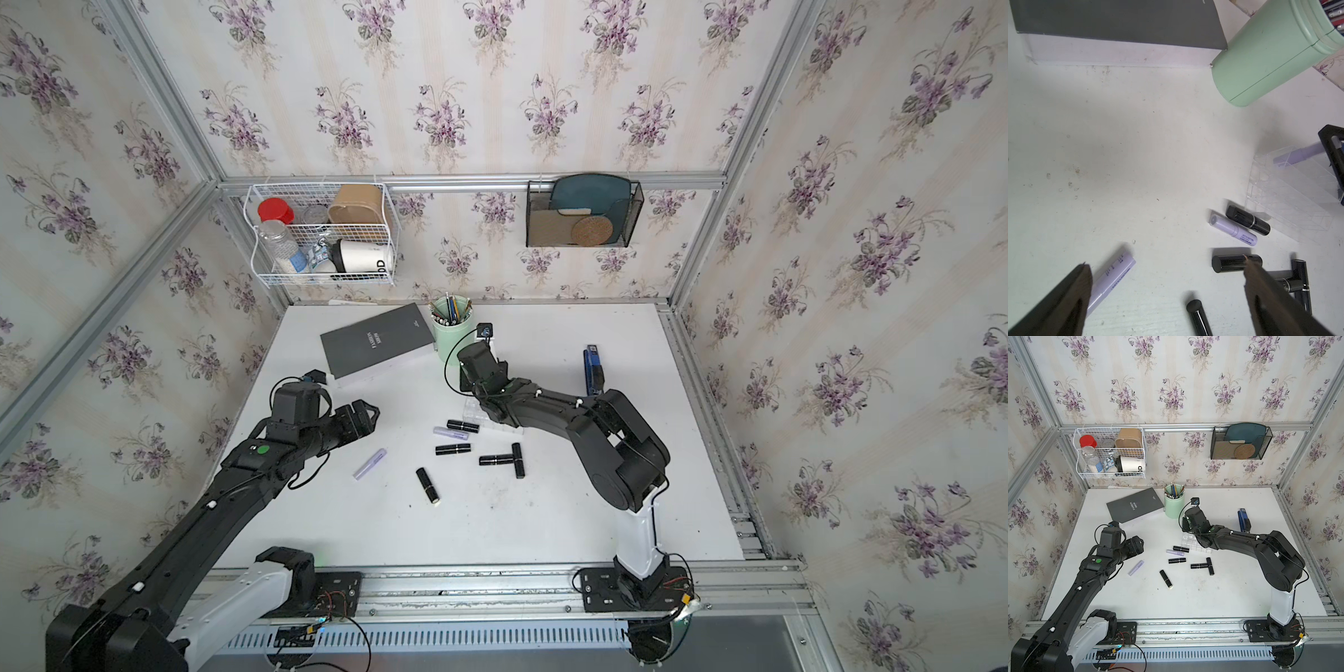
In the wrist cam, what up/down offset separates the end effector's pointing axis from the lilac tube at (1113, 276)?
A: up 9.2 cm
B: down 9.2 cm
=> B
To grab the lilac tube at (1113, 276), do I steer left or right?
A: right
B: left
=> B
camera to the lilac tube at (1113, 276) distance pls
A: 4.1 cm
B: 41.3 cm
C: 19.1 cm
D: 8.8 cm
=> C
